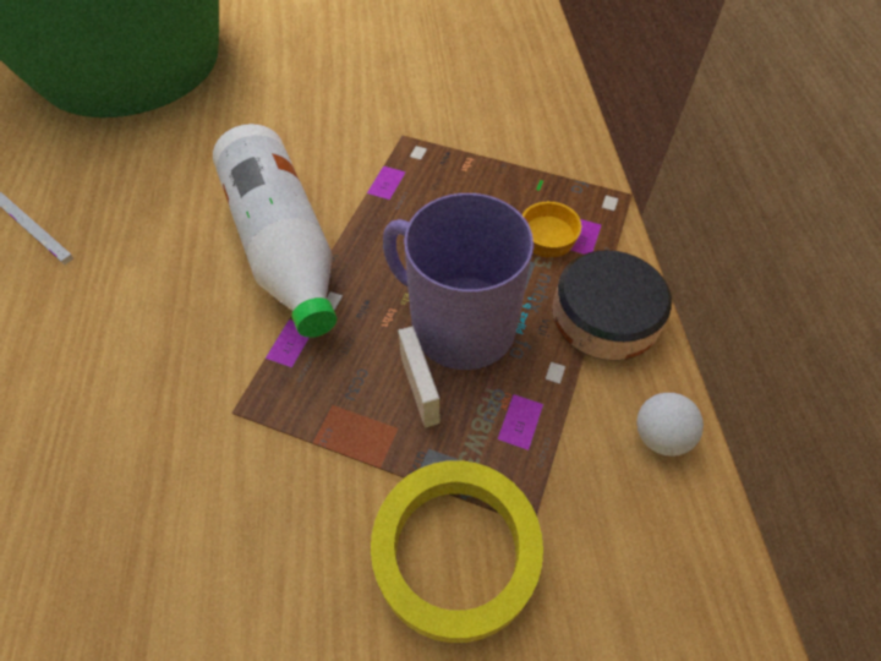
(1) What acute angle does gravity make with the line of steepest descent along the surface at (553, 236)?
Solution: about 90°
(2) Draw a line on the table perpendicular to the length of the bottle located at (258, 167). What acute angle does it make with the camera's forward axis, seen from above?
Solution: about 66°
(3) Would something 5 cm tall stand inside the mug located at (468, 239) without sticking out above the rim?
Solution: yes
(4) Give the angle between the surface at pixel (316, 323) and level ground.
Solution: about 90°
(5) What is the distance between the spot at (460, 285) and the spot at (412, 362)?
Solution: about 10 cm
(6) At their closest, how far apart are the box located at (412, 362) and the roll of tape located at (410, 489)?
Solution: about 4 cm
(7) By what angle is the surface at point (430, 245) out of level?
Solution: about 90°
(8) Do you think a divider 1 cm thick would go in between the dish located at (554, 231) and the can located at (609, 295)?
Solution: yes
